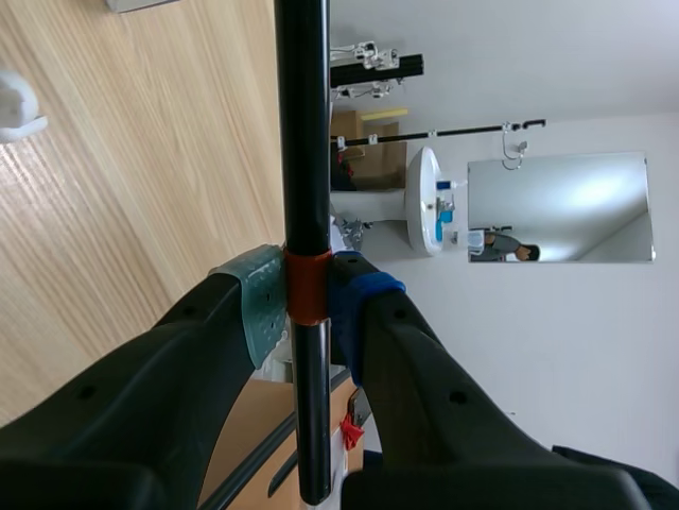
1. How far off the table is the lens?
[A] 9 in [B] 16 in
A
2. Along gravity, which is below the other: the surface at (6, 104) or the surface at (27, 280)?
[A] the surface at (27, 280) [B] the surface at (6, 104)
A
